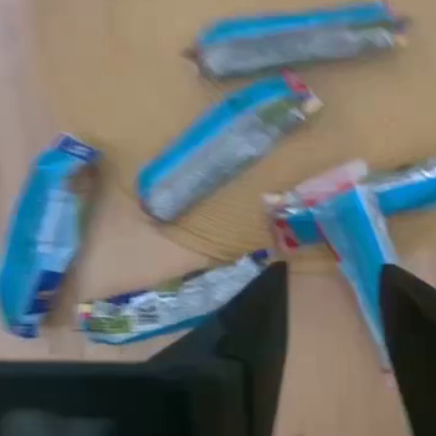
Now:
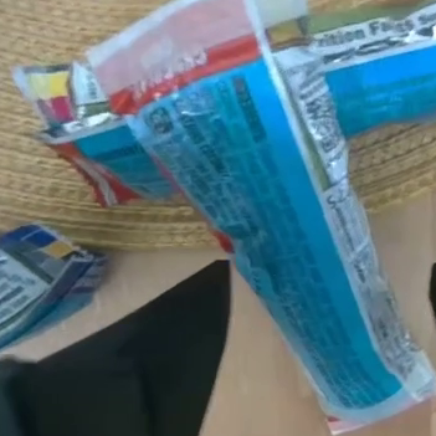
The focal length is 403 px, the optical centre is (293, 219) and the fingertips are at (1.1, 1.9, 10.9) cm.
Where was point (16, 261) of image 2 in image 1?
[255, 263]
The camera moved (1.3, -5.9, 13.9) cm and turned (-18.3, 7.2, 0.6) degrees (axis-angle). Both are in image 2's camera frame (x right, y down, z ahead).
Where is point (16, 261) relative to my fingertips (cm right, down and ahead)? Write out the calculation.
Match in image 1: (255, 263)
Lens distortion: small
With the camera's turn undone = (255, 263) rotated by (18.3, -7.2, -0.6) degrees = (201, 133)
Parallax in x = 201 − 16 = 185 px
Pixels from centre = 201 − 293 = -92 px
Depth = (focal length × move right − pixels from centre × move ahead) / parallax = (403 × 1.3 − (-92) × 13.9) / 185 = (523.9 − (-1278.8)) / 185 = 1802.7 / 185 = 9.7 cm
Right of the camera = (x − centre x) × depth / focal length = (16 − 293) × 9.7 / 403 = -6.7 cm
Down from the camera = (y − centre y) × depth / focal length = (261 − 219) × 9.7 / 403 = 1.0 cm
Offset = (right, down, depth) − fingertips = (-6.7, 1.0, 9.7) − (1.1, 1.9, 10.9) = (-7.8, -0.9, -1.2) cm
If I closed now, would that point be between the fingertips? no
